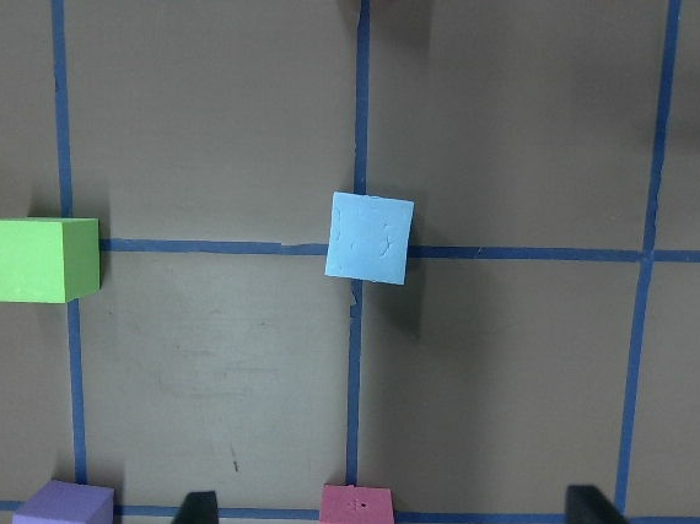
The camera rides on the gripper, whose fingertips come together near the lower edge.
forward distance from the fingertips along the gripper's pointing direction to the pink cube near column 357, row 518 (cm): 27.9
